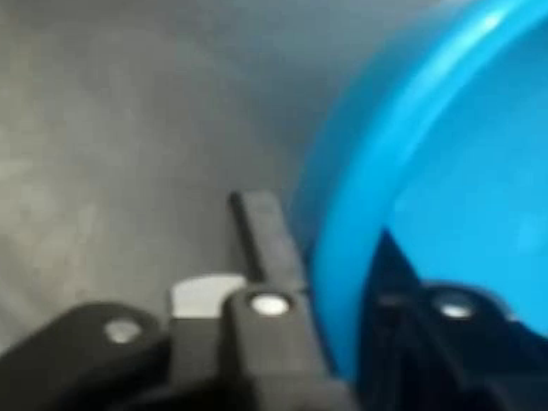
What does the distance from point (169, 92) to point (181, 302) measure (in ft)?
0.43

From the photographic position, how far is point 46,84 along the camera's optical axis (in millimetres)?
265

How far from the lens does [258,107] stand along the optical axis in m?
0.27

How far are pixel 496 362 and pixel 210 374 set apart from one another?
0.03 metres

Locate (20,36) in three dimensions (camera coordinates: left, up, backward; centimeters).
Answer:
(6.5, 4.4, -26.1)

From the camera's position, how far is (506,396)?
0.11 meters

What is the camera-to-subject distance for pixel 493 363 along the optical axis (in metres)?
0.12

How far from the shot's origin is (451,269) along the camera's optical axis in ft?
0.63

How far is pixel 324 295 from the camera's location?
0.15 meters

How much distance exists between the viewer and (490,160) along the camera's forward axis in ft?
0.61

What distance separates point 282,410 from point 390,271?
48 millimetres

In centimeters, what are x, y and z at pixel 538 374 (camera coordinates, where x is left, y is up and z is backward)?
(-2.6, -1.7, -11.3)

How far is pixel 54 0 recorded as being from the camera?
25.8cm

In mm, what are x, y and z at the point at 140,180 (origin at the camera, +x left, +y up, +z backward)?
(36, 7, -276)

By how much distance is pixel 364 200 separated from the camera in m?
0.14
